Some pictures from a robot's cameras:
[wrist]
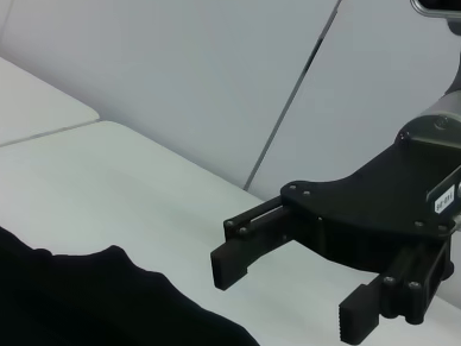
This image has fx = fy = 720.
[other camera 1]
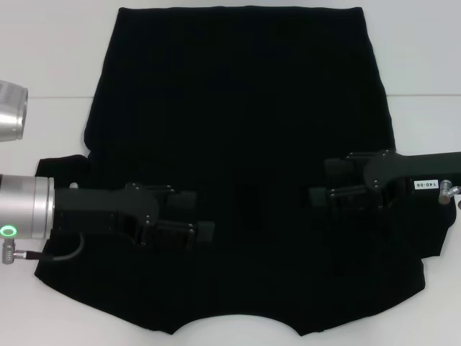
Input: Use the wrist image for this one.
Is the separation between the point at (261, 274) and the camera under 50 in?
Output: Yes
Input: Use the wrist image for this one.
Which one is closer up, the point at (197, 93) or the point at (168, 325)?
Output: point at (168, 325)
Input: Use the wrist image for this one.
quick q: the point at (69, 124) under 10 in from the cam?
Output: No
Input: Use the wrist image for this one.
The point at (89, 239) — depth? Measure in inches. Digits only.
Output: 22.9
